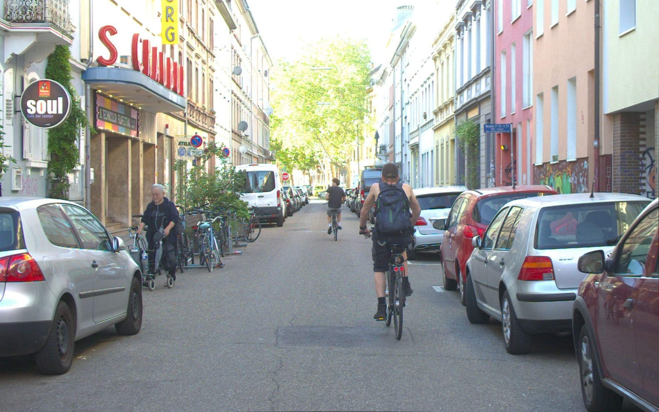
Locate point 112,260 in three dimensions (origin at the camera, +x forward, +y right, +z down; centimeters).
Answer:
(1128, -206, 55)

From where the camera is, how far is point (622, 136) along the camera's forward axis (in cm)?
2293

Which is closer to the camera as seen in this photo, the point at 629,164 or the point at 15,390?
the point at 15,390

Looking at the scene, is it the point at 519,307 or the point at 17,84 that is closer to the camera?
the point at 519,307

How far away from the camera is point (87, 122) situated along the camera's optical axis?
26.5 metres

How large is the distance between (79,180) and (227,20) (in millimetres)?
41176

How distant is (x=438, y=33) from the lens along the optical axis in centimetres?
6570

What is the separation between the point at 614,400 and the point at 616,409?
62mm

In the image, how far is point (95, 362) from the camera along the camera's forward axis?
34.4 ft

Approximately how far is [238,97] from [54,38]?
50150 millimetres

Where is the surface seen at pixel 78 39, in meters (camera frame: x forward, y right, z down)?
(24.16, -5.11, -3.31)

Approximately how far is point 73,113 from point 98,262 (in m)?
13.6

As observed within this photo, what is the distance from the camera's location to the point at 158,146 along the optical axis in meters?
41.9

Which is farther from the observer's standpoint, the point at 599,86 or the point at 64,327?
the point at 599,86

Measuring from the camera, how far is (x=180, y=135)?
46935 millimetres

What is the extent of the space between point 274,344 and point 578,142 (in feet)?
53.6

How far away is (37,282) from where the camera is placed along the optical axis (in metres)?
9.36

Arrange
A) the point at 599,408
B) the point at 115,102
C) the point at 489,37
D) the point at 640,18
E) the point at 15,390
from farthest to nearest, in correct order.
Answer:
the point at 489,37, the point at 115,102, the point at 640,18, the point at 15,390, the point at 599,408

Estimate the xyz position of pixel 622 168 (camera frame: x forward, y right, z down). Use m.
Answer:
(22.92, 5.76, -0.65)

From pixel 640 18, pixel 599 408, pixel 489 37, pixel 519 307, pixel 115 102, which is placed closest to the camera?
pixel 599 408

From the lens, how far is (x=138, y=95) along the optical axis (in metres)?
34.2

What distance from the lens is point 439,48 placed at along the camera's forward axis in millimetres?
65554

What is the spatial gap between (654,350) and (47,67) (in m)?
20.9
